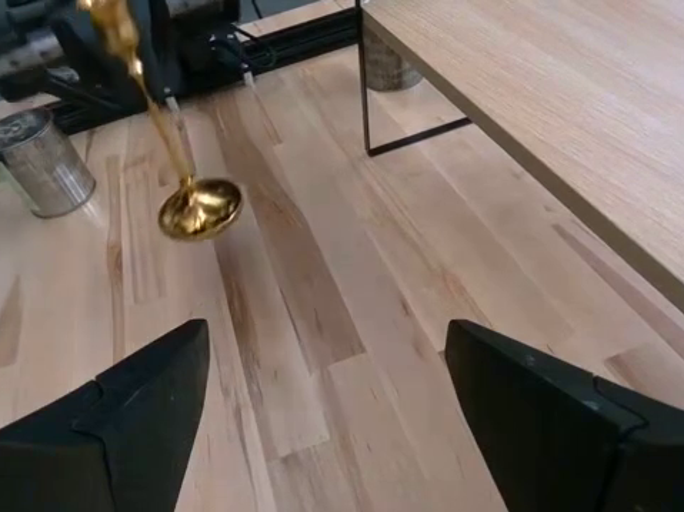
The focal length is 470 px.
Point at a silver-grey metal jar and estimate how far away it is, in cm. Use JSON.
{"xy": [22, 141], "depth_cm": 45.5}
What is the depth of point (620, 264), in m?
0.343
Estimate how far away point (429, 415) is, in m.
0.297
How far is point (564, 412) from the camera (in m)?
0.068
